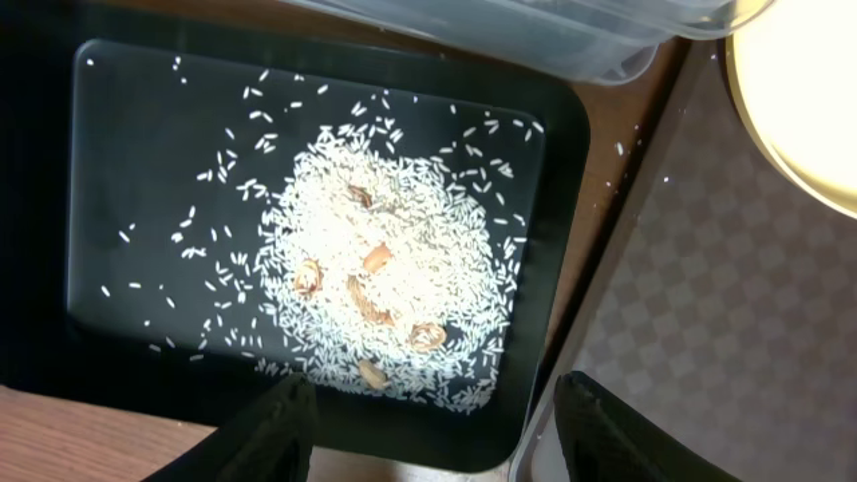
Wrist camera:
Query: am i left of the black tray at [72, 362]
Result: No.
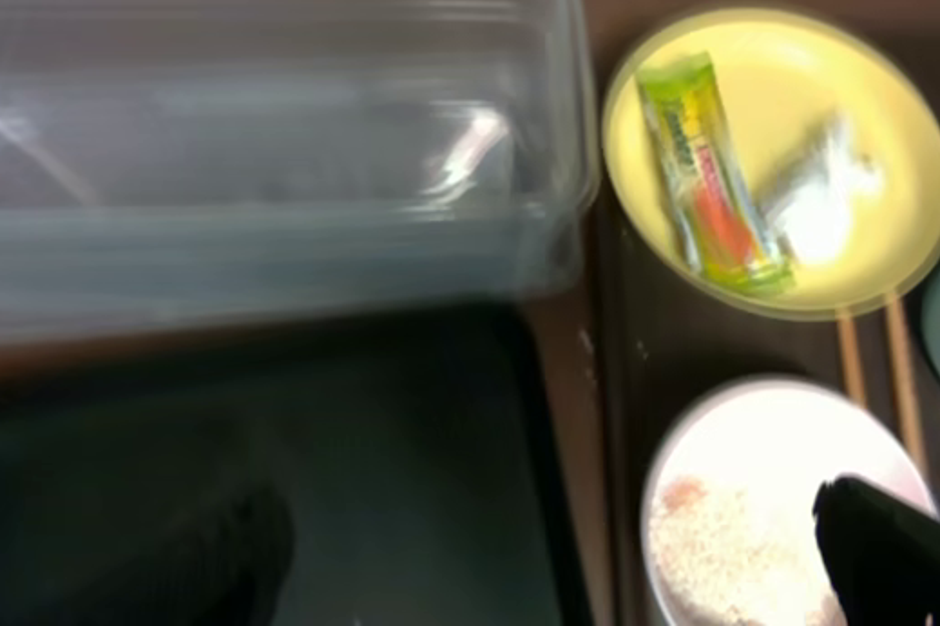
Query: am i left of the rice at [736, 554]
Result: Yes.
